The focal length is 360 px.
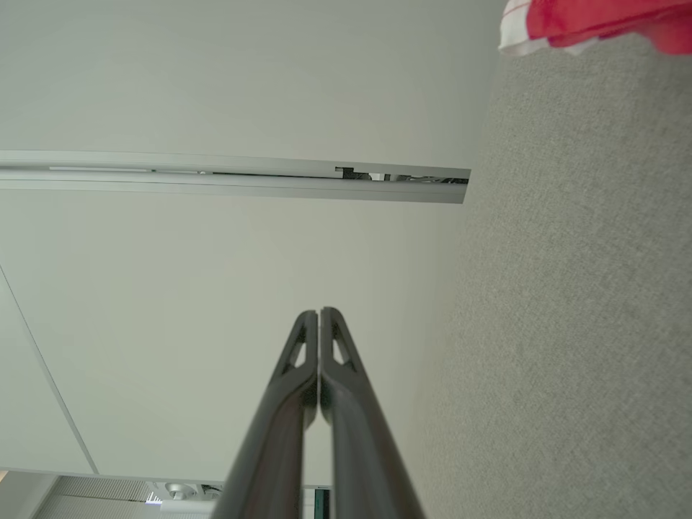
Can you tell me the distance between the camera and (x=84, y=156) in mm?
508

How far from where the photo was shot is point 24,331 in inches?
26.58

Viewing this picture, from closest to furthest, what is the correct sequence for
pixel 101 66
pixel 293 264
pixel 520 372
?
1. pixel 520 372
2. pixel 101 66
3. pixel 293 264

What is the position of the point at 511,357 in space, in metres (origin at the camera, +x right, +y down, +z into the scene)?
(0.125, 0.074, 0.277)

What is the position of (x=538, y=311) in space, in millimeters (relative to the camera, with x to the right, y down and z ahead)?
(125, 34, 238)

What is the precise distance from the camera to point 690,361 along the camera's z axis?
5.46 inches

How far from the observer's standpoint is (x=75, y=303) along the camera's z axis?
644 mm

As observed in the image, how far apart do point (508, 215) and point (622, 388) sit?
14.9cm

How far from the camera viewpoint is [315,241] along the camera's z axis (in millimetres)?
606

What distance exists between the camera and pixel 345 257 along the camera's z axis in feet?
2.042

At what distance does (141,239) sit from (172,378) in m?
0.348

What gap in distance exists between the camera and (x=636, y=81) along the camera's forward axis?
16.8cm

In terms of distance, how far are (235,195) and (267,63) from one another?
0.200 metres

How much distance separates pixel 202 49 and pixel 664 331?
54.6 cm

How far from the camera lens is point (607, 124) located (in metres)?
0.185

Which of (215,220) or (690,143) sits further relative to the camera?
(215,220)

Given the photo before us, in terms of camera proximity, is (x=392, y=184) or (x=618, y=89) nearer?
(x=618, y=89)
